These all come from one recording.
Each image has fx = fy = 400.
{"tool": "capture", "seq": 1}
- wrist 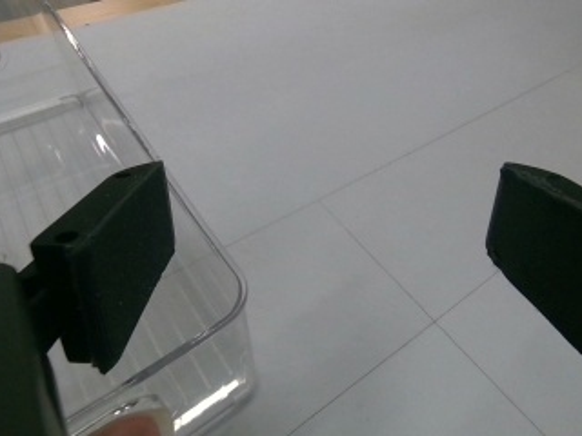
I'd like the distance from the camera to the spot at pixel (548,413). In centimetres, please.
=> 15.6 cm
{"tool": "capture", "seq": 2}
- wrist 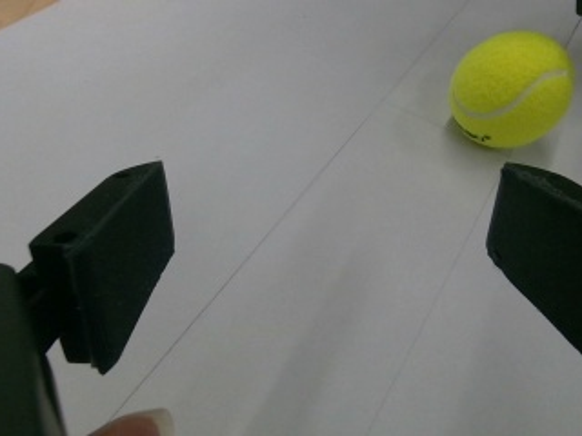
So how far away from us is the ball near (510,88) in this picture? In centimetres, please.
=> 20.5 cm
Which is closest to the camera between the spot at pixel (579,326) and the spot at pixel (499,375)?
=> The spot at pixel (579,326)
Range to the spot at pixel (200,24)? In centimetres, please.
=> 33.4 cm
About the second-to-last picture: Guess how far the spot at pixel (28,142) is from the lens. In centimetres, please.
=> 26.0 cm
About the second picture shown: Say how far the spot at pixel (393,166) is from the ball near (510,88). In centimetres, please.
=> 7.5 cm
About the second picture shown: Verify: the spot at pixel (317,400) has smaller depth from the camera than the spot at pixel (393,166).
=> Yes
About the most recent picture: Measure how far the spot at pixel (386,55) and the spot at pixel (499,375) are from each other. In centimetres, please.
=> 24.4 cm
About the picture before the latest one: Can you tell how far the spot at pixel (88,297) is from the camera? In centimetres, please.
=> 6.8 cm
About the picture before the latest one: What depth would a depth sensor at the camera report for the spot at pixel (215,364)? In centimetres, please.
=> 13.6 cm
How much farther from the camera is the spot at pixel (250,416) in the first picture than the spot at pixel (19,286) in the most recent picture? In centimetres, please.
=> 8.6 cm
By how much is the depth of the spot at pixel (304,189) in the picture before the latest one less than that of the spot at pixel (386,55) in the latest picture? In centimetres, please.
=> 7.8 cm
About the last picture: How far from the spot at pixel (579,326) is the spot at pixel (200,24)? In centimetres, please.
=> 34.5 cm
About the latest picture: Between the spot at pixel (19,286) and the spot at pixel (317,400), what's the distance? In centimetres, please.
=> 13.4 cm
